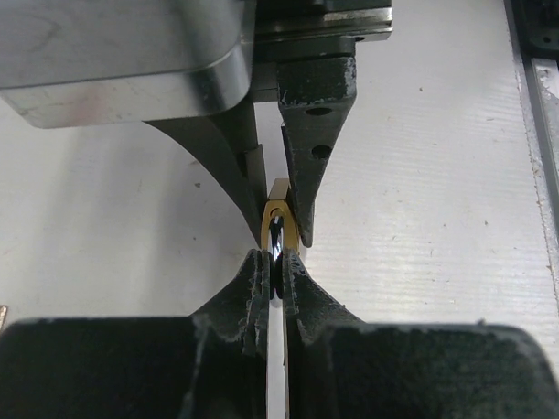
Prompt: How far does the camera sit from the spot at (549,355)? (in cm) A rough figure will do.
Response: 21 cm.

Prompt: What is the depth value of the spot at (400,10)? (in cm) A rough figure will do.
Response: Approximately 30 cm.

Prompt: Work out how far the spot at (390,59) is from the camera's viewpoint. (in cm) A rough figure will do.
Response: 28 cm from the camera.

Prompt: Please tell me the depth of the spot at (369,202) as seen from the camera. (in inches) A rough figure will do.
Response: About 9 in from the camera.

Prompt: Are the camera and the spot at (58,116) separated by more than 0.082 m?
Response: no

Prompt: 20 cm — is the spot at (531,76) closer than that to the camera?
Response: no

